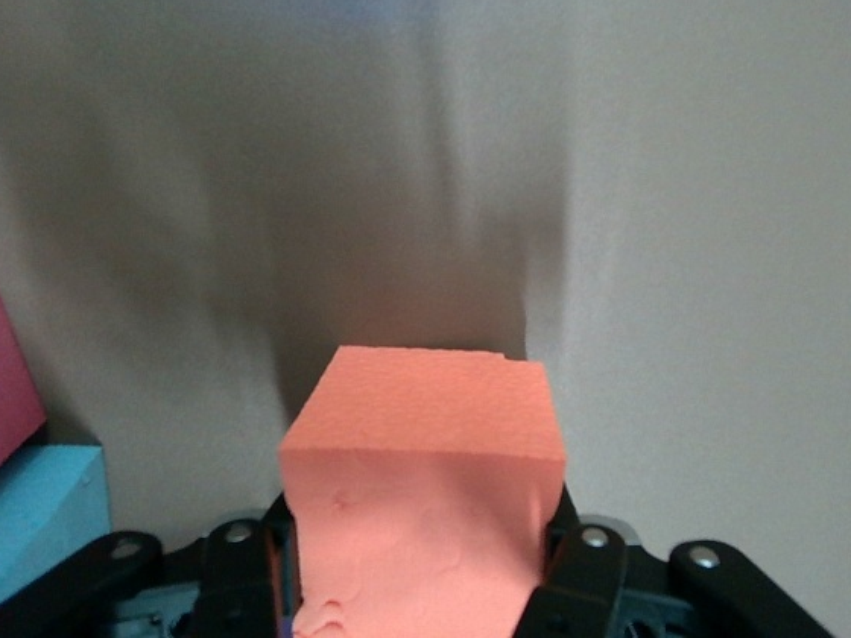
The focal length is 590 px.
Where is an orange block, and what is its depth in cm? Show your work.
Location: (423, 459)
Opposite edges: (286, 492), (559, 492)
Size in pixels = 559 - 286 = 273 px
True size ≈ 5.5 cm
Distance from the camera = focal length × true size / size in pixels = 590 × 5.5 / 273 = 11.9 cm
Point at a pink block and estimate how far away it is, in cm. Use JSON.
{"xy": [11, 409], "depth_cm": 15.6}
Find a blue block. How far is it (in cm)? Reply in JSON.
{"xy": [44, 505], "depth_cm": 15.1}
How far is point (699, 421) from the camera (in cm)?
19.7
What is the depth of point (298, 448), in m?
0.116
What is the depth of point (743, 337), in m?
0.189
